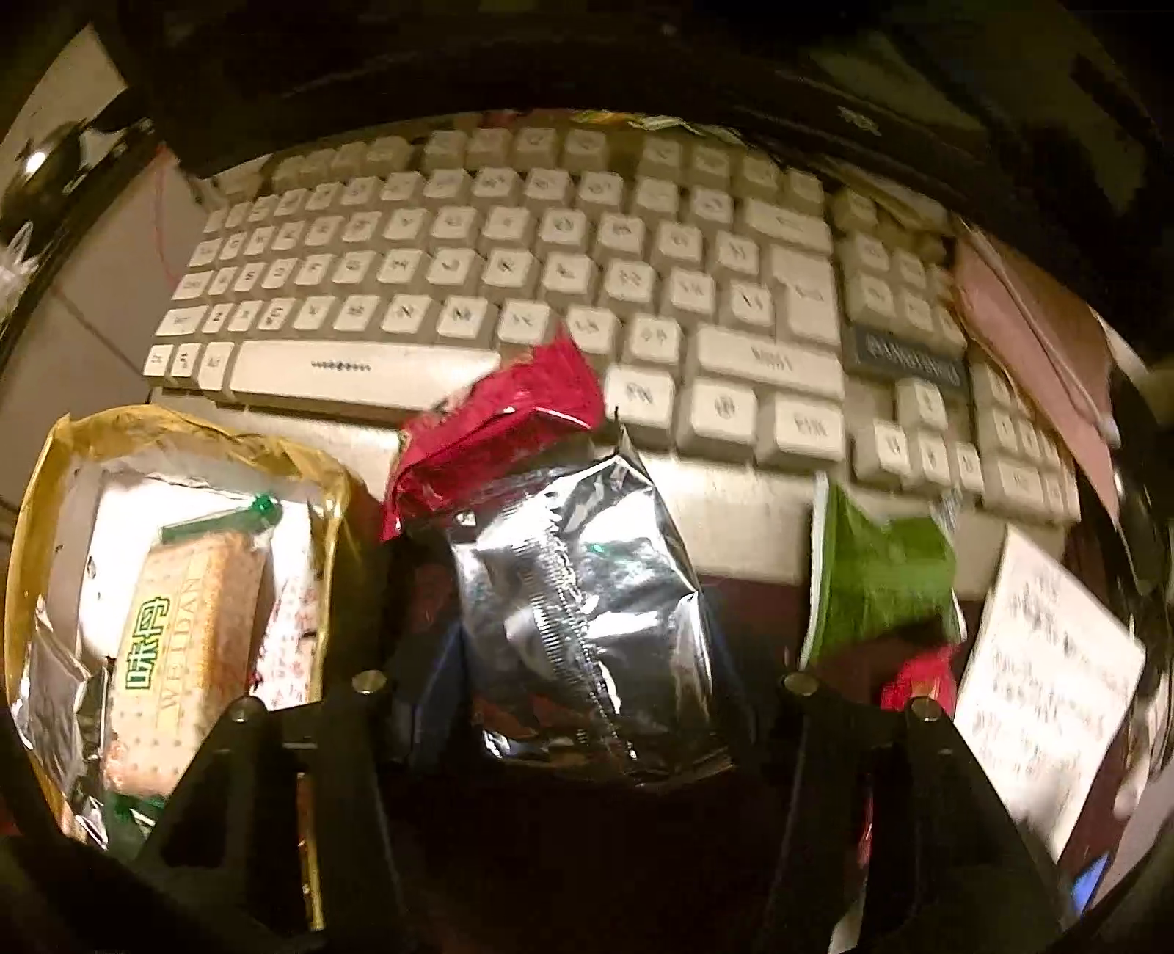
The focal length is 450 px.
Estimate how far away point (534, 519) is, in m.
0.096
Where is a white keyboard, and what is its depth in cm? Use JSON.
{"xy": [389, 273], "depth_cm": 12.6}
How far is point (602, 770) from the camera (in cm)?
8.4
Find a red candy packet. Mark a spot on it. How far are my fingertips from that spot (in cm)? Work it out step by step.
Where the fingertips would meet: at (582, 604), depth ≈ 13.1 cm
Red candy packet: at (544, 395), depth ≈ 9.0 cm
Ahead = object depth − fingertip depth = 9.0 − 13.1 = -4.1 cm
Right of the fingertips ≈ -0.8 cm
Down from the fingertips ≈ -5.3 cm
Distance = √(ahead² + right² + down²) = √((-4.1)² + (-0.8)² + (-5.3)²) = 6.7 cm
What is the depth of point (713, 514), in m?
0.126
